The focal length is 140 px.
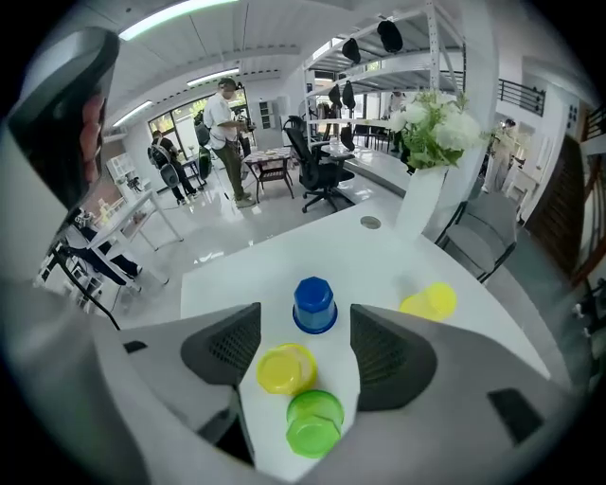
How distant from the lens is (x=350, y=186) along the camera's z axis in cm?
189.2

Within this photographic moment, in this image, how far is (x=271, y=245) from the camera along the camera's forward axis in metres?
0.329

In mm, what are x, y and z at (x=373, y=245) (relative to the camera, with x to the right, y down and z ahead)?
(153, 20, 310)

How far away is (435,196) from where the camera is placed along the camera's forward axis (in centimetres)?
21.8

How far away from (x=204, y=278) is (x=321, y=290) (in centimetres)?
26.8

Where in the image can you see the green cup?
[315, 422]

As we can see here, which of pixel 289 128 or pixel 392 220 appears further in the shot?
pixel 289 128

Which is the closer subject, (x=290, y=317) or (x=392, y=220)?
(x=290, y=317)

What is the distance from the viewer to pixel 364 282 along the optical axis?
0.246 metres

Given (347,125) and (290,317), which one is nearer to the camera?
(290,317)

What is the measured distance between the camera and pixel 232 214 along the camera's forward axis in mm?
1886

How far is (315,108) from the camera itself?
3.647m

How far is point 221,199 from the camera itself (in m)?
2.280

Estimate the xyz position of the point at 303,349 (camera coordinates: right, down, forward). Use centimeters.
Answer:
(-0.5, 16.0, 17.4)

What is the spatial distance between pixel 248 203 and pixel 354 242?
1930 mm

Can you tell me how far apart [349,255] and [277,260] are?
0.153 metres

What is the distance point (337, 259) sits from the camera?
290 mm

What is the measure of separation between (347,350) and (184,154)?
516.8cm
